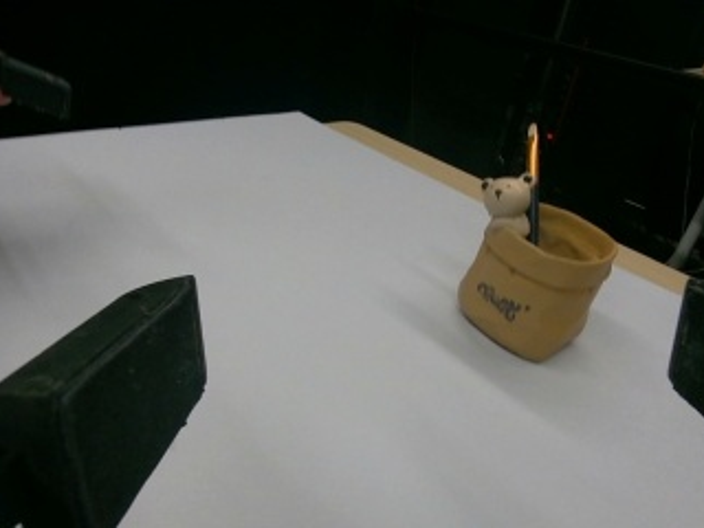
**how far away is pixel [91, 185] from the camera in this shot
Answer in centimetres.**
44.1 centimetres

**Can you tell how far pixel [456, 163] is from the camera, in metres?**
1.743 metres

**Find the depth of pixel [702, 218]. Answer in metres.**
1.351 metres

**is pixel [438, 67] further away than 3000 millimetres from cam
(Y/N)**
N

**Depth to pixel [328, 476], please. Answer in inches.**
8.7 inches

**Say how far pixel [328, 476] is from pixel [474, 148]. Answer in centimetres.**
160.1 centimetres

